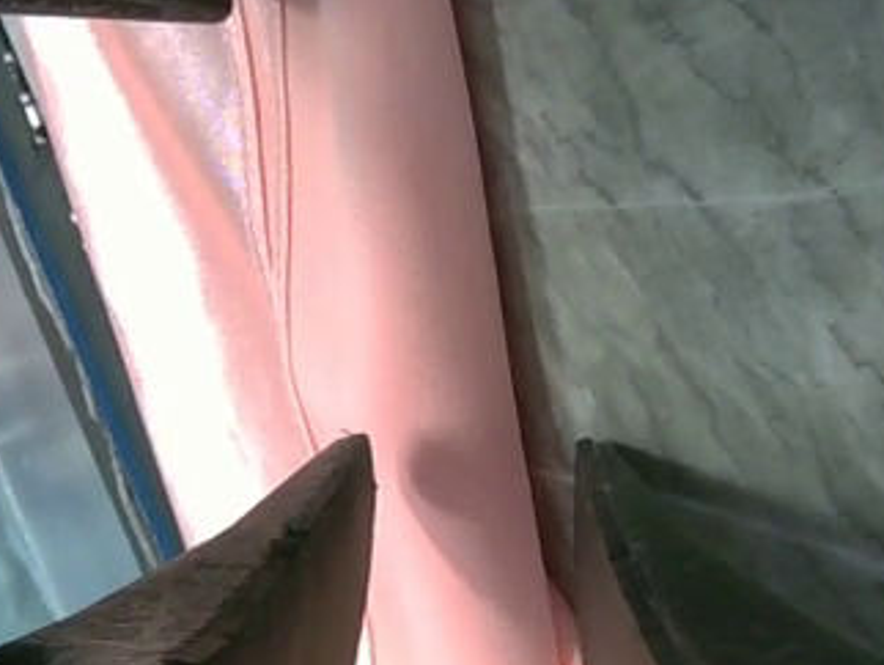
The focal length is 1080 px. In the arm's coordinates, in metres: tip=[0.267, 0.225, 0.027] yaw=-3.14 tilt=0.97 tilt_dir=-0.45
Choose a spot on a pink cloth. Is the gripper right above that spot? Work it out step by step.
Pink cloth: pixel (270, 163)
Where the gripper would land: (555, 431)
Offset right in the image ≈ -0.066 m
Offset up in the image ≈ 0.024 m
Image right, in the arm's axes = (cos(yaw), sin(yaw)) = (cos(-3.14), sin(-3.14)) = (-1.000, -0.002)
Image up, in the arm's axes = (-sin(yaw), cos(yaw)) = (0.002, -1.000)
Move = offset right · image right + offset up · image up = -0.066 · (-1.000, -0.002) + 0.024 · (0.002, -1.000) = (0.066, -0.024) m
New position = tip + move = (0.267, 0.225) + (0.066, -0.024) = (0.333, 0.201) m
Distance to move = √(0.066² + (-0.024)²) = 0.070 m
Lined up (within 0.02 m)? 0.070 ≥ 0.02, so no
